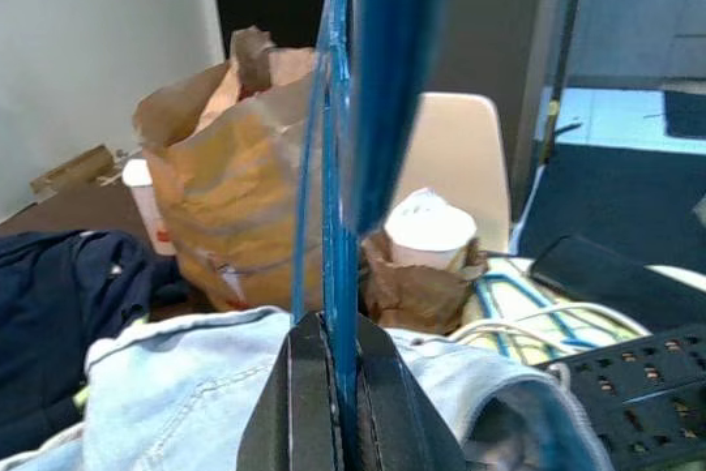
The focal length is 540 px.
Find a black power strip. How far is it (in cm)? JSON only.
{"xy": [641, 388], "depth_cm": 36.7}
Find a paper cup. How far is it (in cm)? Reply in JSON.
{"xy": [428, 231], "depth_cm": 48.9}
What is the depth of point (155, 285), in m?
0.565
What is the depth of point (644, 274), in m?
0.550
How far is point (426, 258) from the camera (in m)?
0.483
